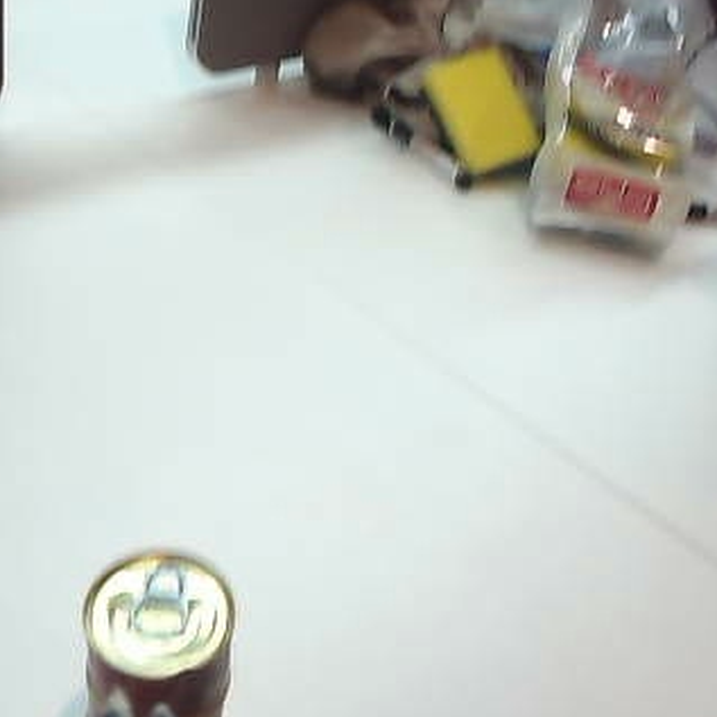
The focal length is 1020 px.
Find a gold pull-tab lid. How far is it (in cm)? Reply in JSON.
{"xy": [161, 609], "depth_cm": 36.6}
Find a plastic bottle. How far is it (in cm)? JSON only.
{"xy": [616, 89], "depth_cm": 85.7}
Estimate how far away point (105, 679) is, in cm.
35.7
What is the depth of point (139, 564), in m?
0.380
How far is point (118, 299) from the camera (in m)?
0.695
